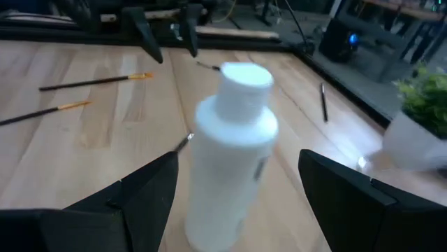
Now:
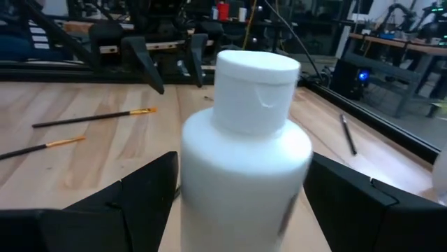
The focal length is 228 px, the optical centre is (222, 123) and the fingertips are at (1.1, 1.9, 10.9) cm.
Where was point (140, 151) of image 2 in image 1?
[142, 115]
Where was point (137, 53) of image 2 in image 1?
[137, 24]
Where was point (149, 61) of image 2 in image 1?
[148, 32]
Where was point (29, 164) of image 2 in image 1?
[46, 125]
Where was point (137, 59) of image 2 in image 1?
[137, 29]
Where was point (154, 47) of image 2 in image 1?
[151, 17]
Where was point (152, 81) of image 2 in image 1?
[151, 51]
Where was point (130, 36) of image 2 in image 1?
[130, 6]
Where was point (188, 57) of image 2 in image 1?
[184, 27]
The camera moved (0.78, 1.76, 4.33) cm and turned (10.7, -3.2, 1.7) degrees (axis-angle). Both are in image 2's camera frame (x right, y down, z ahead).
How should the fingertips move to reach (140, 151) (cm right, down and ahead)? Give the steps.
Same point in image 1: (142, 115)
Lens distortion: small
Without the rotation = (142, 115) rotated by (-10.7, 3.2, -1.7) degrees = (156, 160)
Shift in x = 156 - 140 = 16 px
Pixels from centre = 156 - 222 = -66 px
Depth = (focal length · move right - pixels from centre · move ahead) / shift = (228 · 0.78 - (-66) · 4.33) / 16 = (177.84 - (-285.78)) / 16 = 463.62 / 16 = 29.0 cm
Right of the camera ≈ -10.6 cm
Down from the camera ≈ 3.5 cm
From the fingertips = (right, down, depth) - fingertips = (-10.6, 3.5, 29.0) - (1.1, 1.9, 10.9) = (-11.7, 1.6, 18.1) cm
Would the fingertips close on that exact spot? no
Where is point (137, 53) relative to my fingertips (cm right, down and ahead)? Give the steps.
Same point in image 1: (137, 24)
Lens distortion: small
Without the rotation = (137, 24) rotated by (-10.7, 3.2, -1.7) degrees = (154, 75)
Shift in y = 75 - 53 = 22 px
Pixels from centre = 75 - 123 = -48 px
Depth = (focal length · move down - pixels from centre · move ahead) / shift = (228 · 1.76 - (-48) · 4.33) / 22 = (401.28 - (-207.84)) / 22 = 609.12 / 22 = 27.7 cm
Right of the camera ≈ -10.5 cm
Down from the camera ≈ -8.6 cm
From the fingertips = (right, down, depth) - fingertips = (-10.5, -8.6, 27.7) - (1.1, 1.9, 10.9) = (-11.6, -10.5, 16.8) cm
Would the fingertips close on that exact spot? no
